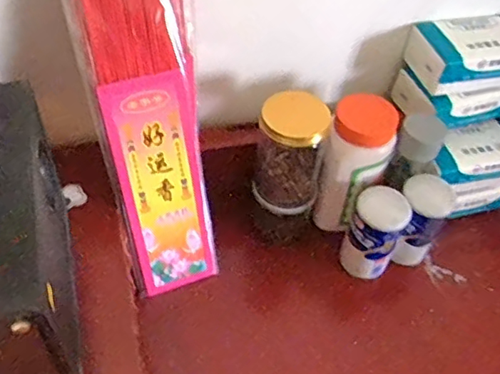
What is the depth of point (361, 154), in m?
0.683
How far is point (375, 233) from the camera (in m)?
0.688
